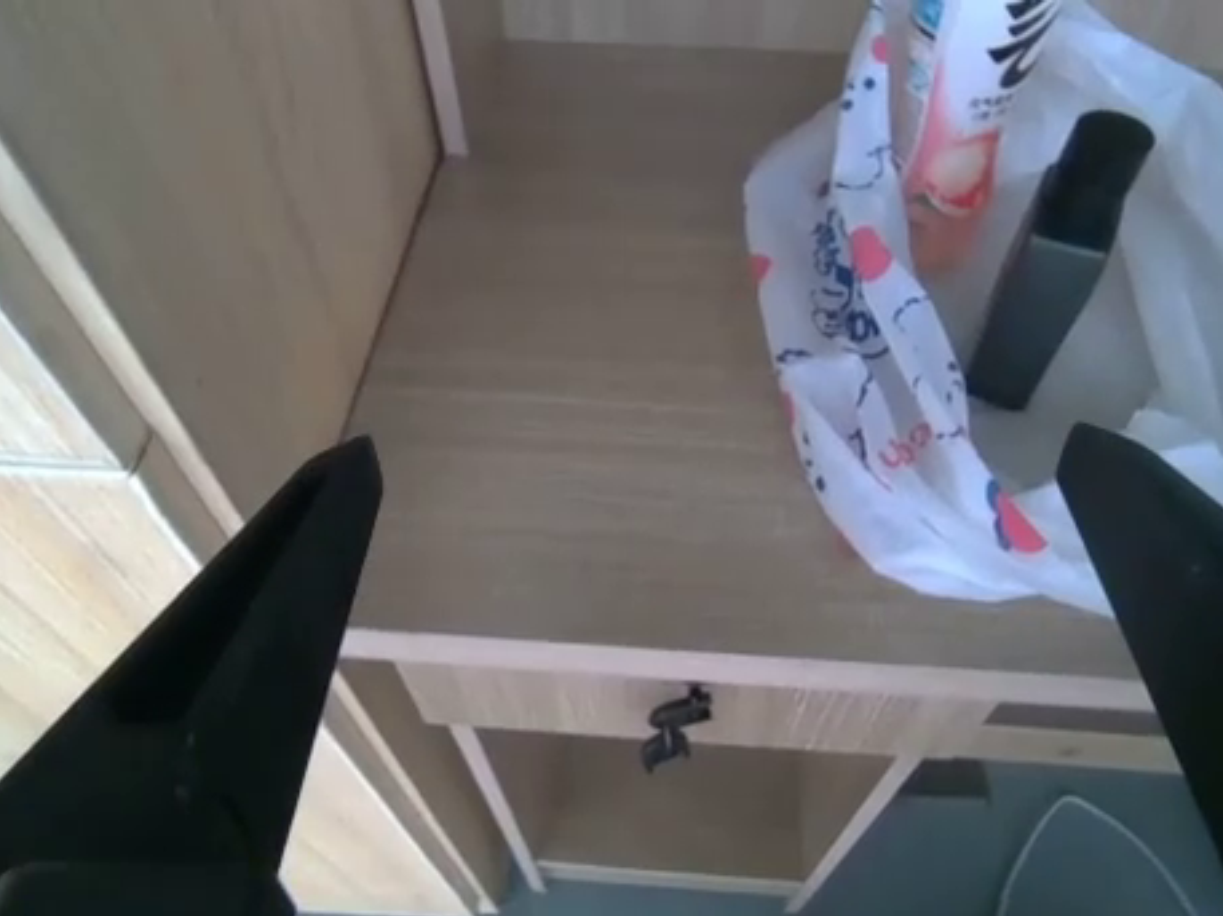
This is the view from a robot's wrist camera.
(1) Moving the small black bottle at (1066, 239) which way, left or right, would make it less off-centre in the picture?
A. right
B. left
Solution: B
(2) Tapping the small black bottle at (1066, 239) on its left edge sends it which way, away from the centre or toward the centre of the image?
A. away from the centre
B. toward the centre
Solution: A
